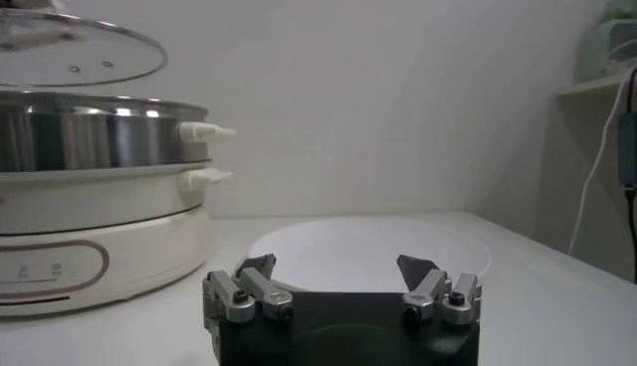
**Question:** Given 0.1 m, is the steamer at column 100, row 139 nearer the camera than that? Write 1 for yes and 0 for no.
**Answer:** 0

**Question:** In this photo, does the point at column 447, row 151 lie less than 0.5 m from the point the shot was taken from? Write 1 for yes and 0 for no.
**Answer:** 0

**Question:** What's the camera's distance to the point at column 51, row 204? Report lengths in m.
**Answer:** 0.312 m

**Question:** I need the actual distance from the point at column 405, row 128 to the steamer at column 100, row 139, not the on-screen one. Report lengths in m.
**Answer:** 0.609 m

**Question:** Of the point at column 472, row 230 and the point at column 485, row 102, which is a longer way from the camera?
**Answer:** The point at column 485, row 102

